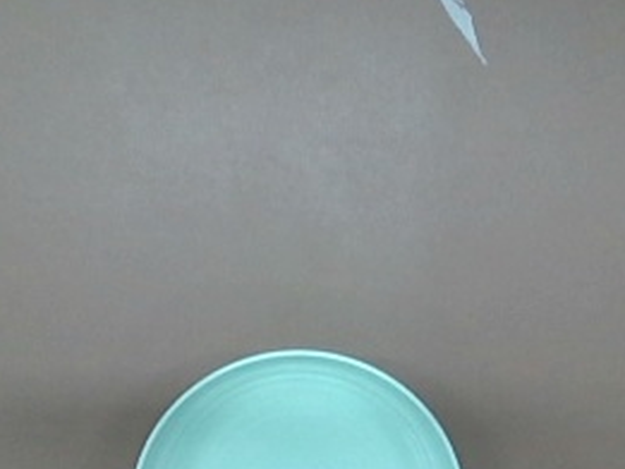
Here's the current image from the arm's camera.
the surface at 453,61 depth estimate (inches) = 22
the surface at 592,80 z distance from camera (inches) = 22
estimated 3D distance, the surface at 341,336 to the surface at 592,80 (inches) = 8
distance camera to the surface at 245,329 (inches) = 22
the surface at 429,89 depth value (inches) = 22
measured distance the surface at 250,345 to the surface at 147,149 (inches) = 5
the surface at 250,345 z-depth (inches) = 22
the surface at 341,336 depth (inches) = 22
